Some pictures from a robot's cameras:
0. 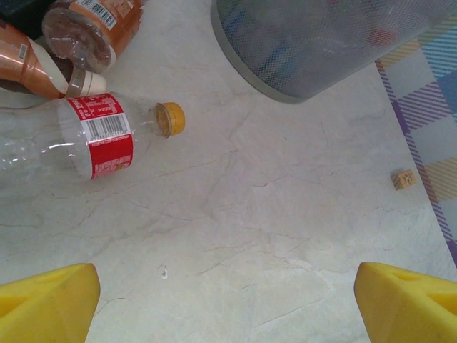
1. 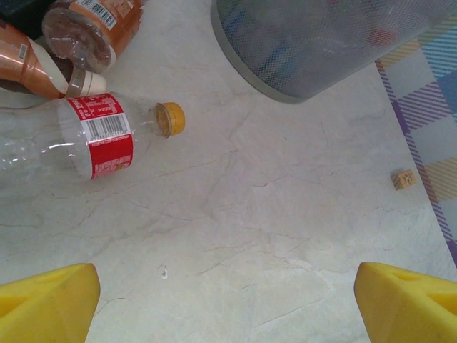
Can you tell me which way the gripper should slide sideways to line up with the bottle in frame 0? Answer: Left
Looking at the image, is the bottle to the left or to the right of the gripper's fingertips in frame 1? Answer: Left
